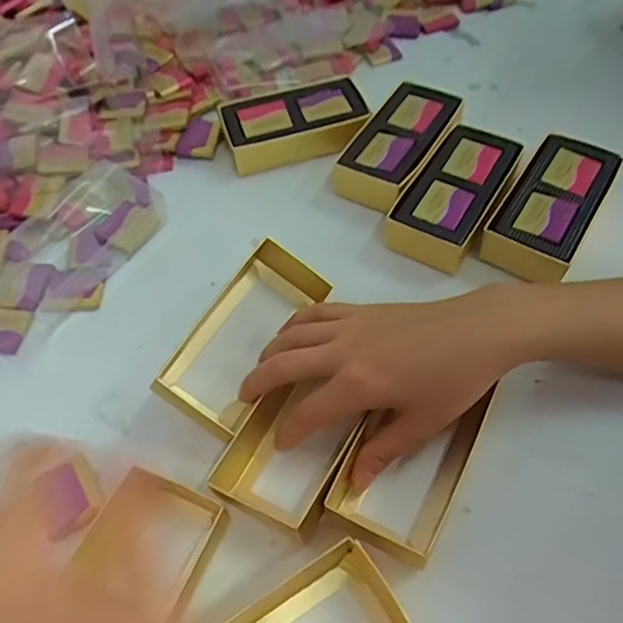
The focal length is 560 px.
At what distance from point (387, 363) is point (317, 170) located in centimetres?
21.2

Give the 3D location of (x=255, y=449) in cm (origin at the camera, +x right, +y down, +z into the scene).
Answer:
(-3.2, 7.9, 32.0)

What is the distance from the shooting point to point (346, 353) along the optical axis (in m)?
0.285

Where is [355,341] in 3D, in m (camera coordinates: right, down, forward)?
(0.023, 0.016, 0.289)

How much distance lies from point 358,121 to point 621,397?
0.276 m

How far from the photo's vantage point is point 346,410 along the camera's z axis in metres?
0.288

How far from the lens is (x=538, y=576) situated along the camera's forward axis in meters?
0.288

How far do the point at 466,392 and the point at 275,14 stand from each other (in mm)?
465

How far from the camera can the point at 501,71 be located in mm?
578

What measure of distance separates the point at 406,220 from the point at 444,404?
0.459ft

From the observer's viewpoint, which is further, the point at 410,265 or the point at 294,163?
the point at 294,163

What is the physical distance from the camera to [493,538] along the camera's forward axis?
29.6 centimetres

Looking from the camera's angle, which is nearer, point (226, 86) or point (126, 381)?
point (126, 381)

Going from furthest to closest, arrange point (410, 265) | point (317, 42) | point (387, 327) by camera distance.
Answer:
point (317, 42), point (410, 265), point (387, 327)

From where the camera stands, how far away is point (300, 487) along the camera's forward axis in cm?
31.9

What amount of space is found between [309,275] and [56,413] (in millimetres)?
182

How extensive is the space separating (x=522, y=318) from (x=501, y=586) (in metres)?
0.137

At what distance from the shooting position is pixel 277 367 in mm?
303

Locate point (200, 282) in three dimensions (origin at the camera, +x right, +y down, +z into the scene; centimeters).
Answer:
(-7.5, -2.0, 38.2)

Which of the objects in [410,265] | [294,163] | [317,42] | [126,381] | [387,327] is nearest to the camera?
[387,327]

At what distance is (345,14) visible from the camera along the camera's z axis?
547 mm

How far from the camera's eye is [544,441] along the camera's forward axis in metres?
0.323

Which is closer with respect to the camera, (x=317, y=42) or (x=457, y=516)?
(x=457, y=516)
